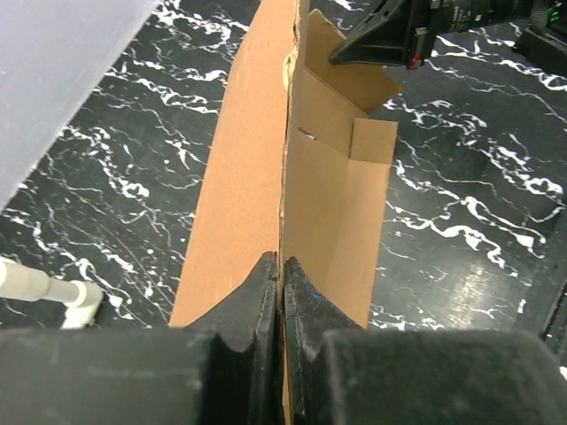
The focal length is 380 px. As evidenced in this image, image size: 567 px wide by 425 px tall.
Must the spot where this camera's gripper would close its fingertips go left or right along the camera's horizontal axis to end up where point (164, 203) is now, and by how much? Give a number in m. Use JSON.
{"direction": "left", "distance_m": 0.171}

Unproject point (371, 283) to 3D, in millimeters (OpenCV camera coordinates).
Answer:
(111, 89, 478)

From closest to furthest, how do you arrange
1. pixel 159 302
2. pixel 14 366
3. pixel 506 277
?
pixel 14 366 < pixel 506 277 < pixel 159 302

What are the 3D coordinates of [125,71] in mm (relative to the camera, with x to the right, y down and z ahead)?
(-263, -235, 638)

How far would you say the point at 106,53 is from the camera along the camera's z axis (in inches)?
25.08

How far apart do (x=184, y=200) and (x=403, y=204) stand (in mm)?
303

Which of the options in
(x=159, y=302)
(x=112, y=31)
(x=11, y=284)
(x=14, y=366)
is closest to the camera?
(x=14, y=366)

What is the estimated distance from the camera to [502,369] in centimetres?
3.1

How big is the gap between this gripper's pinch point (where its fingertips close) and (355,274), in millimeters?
346

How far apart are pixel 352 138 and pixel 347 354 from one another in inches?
19.11

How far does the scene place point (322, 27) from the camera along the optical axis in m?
0.397

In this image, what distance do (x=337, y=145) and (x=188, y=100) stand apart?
0.263m

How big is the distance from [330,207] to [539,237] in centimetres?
26.3

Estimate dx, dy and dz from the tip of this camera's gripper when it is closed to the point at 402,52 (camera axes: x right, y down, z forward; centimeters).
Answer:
(12.8, -18.9, 25.6)

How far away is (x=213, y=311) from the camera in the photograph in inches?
3.50

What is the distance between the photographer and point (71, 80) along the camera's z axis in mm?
604

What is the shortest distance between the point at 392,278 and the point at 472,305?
0.319 feet

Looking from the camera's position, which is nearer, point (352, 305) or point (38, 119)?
point (352, 305)

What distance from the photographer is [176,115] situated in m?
0.597

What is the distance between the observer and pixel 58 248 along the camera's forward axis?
55.8cm

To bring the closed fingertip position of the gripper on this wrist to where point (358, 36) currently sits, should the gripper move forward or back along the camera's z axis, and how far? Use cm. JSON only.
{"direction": "forward", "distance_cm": 24.8}

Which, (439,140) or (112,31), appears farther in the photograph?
(112,31)

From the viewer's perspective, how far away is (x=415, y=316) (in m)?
0.459

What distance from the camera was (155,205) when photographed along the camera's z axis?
1.820 ft

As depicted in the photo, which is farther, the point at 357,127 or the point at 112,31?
the point at 112,31

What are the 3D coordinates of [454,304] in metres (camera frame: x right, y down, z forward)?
(0.206, 0.111, 0.457)

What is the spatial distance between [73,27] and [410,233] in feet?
1.872
